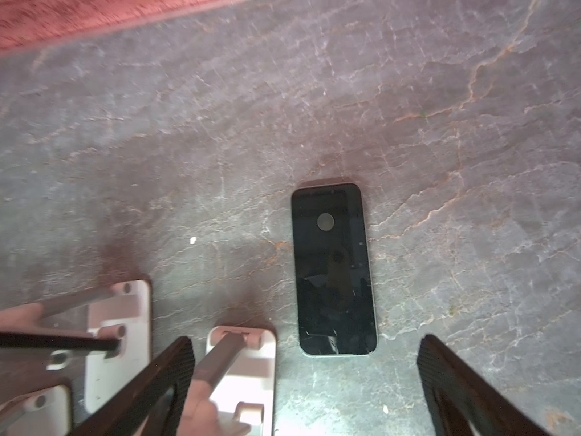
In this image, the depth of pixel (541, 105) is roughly twenty-two centimetres.
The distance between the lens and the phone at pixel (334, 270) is twenty-three centimetres.
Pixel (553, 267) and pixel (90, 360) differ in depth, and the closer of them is pixel (553, 267).
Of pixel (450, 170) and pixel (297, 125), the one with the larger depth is pixel (297, 125).
